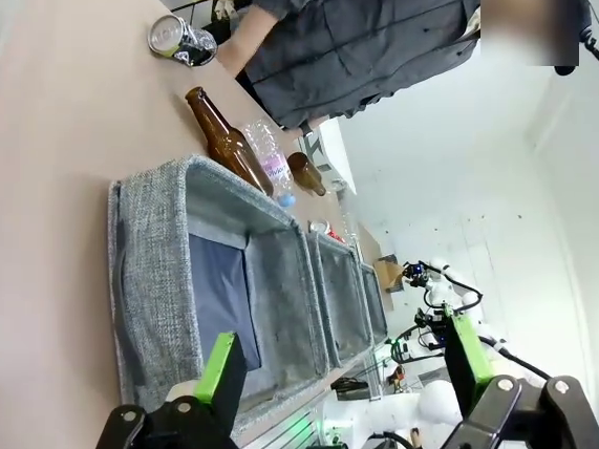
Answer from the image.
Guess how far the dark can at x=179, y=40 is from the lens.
About 40.9cm.
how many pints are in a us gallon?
8 pints
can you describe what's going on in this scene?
a row of grey fabric baskets sits on a light tabletop, with bottles and cans beside them. a person in dark clothing stands at the table with a hand near a can. there's white robotic equipment in the background, and a gripper with green pads reaches in from the edge of the view.
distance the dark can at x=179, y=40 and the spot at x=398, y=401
About 100.9cm.
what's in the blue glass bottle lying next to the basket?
the glass bottle there is brown, not blue, and i can't tell if anything's in it
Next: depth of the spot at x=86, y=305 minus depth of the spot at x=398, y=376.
About -209.7cm.
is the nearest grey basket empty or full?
it's empty
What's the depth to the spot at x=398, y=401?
About 96.8cm.
